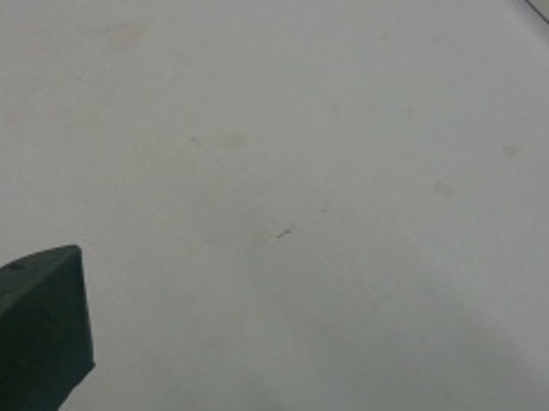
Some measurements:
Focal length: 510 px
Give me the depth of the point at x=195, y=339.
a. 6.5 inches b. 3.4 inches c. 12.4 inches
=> a.
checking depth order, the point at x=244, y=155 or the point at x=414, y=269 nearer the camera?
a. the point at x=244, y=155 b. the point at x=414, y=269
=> b.
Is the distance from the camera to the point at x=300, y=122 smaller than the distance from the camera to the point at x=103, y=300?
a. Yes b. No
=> b.
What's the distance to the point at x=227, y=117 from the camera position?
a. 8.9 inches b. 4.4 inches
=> a.
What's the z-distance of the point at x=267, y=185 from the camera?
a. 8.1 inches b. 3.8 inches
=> a.
